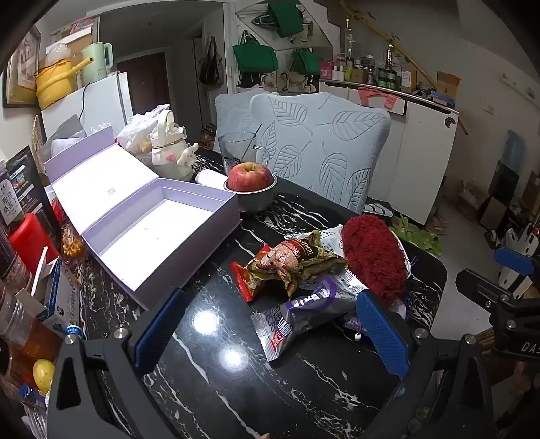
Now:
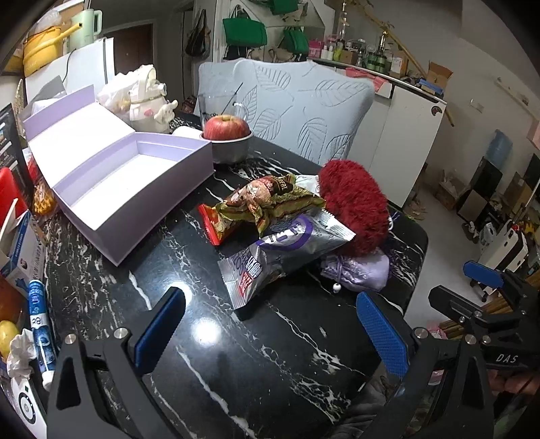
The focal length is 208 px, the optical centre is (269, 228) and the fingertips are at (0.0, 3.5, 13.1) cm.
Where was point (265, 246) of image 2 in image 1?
[294, 309]
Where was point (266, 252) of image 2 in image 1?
[295, 313]
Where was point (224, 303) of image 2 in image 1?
[258, 354]
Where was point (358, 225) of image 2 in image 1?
[377, 285]
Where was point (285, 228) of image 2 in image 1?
[311, 290]
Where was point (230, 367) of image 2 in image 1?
[264, 407]
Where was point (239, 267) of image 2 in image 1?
[271, 324]
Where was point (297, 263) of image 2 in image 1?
[323, 320]
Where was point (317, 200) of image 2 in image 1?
[341, 260]
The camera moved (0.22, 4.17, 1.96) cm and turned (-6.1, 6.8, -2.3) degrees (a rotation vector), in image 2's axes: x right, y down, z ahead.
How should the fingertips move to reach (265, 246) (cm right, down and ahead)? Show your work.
Same point in image 1: (294, 309)
Lens distortion: too large to triangulate
Depth by eye ≈ 17.2 cm
Right of the camera = (x − centre x) × depth / focal length = (265 − 269) × 17.2 / 208 = -0.3 cm
Down from the camera = (y − centre y) × depth / focal length = (246 − 228) × 17.2 / 208 = 1.5 cm
From the fingertips = (right, down, depth) − fingertips = (-0.3, 1.5, 17.2) − (0.0, 3.5, 13.1) = (-0.3, -2.0, 4.1) cm
Would closing now pinch that exact spot? no
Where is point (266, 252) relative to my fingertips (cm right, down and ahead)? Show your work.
Same point in image 1: (295, 313)
Lens distortion: too large to triangulate
Depth by eye ≈ 17.3 cm
Right of the camera = (x − centre x) × depth / focal length = (266 − 269) × 17.3 / 208 = -0.2 cm
Down from the camera = (y − centre y) × depth / focal length = (252 − 228) × 17.3 / 208 = 2.0 cm
From the fingertips = (right, down, depth) − fingertips = (-0.2, 2.0, 17.3) − (0.0, 3.5, 13.1) = (-0.2, -1.5, 4.2) cm
Would closing now pinch that exact spot? no
